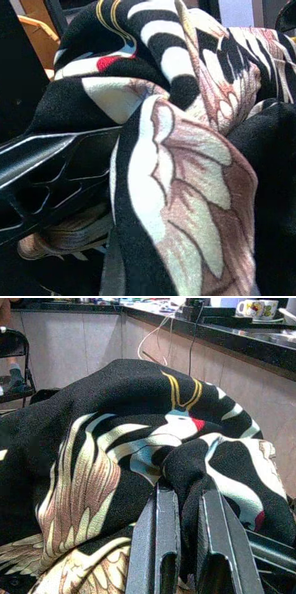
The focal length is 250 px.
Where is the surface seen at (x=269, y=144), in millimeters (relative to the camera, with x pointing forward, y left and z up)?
(83, -40, 1)

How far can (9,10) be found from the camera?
0.338 meters

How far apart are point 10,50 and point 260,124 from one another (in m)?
0.375

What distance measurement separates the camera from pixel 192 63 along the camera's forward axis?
68 millimetres

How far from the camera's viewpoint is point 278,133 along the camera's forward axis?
3.41 inches

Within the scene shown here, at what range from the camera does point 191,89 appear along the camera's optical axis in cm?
6.8

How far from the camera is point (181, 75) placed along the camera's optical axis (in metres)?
0.065

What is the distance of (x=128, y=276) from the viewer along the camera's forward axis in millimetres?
62

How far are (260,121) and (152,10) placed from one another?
0.048 meters

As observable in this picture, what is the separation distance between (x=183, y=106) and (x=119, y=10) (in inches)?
1.27

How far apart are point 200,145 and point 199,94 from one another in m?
0.020

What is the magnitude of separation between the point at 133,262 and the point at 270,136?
2.31 inches

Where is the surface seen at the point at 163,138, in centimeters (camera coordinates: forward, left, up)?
(5.8, -0.4, 0.2)

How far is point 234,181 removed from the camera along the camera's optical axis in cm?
6.1

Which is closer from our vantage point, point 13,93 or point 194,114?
point 194,114

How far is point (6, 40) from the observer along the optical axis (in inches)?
13.40

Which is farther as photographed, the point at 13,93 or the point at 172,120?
the point at 13,93

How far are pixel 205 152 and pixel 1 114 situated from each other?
1.233ft

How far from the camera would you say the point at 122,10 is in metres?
0.068

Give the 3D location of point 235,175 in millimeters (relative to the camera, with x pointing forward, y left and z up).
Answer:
(61, -21, -7)
